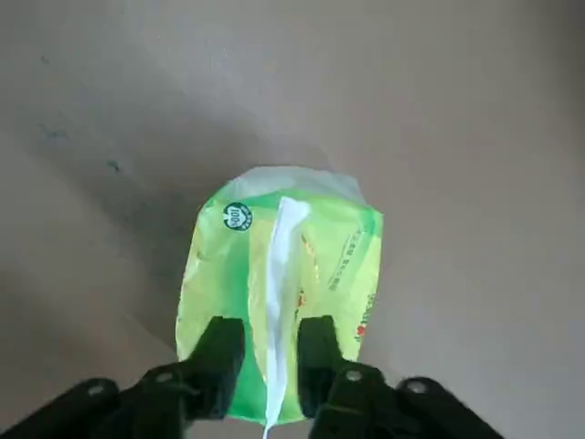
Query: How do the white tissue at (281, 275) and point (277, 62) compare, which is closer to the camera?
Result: the white tissue at (281, 275)
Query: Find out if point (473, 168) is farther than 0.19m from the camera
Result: yes
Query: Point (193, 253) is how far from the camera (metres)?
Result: roughly 0.19m
